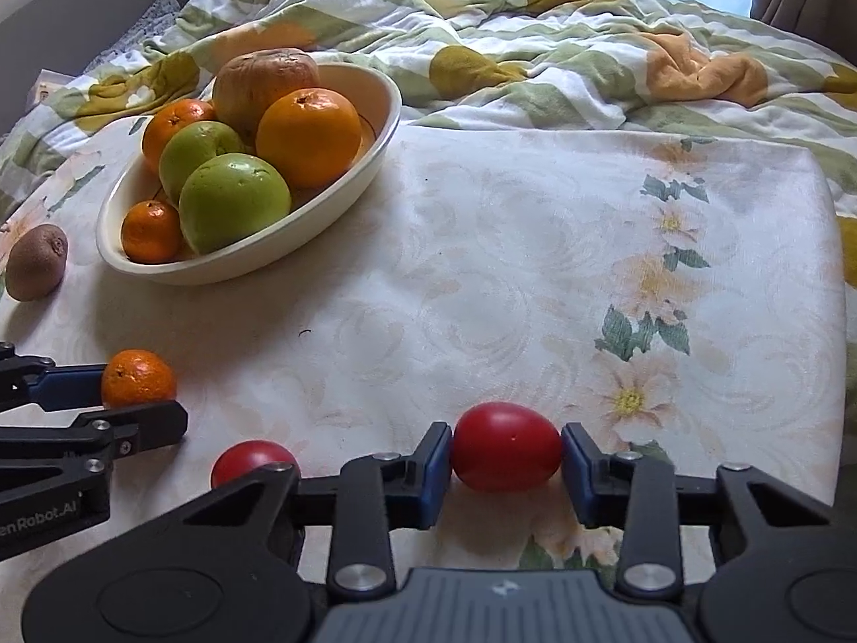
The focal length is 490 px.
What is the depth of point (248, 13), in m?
0.846
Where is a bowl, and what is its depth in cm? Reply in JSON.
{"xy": [376, 98], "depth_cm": 26.3}
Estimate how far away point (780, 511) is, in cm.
7.3
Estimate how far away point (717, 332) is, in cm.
18.4
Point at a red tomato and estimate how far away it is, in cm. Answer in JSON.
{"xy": [505, 447], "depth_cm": 12.7}
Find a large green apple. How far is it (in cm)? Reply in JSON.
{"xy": [233, 196], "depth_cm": 18.3}
